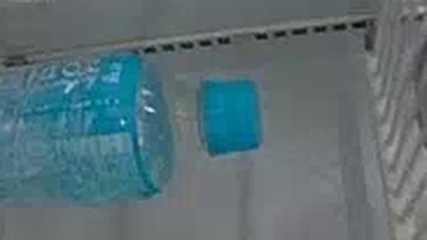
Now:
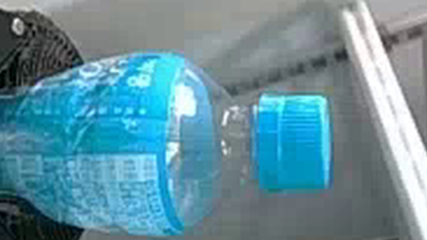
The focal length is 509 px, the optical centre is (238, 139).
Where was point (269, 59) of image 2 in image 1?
out of view
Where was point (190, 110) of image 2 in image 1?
moved
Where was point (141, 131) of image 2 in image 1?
moved
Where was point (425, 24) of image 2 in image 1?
out of view
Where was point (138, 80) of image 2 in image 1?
moved
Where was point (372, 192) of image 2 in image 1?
out of view
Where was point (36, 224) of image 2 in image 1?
moved
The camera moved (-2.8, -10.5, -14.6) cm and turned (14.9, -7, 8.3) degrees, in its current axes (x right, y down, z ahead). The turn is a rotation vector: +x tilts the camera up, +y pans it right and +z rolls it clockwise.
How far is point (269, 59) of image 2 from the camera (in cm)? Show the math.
Match in image 1: out of view, so can't triangulate
Depth by eye ≈ 29.8 cm
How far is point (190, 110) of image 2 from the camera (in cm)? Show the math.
Match in image 1: it moved, so can't triangulate
Depth by eye ≈ 13.2 cm
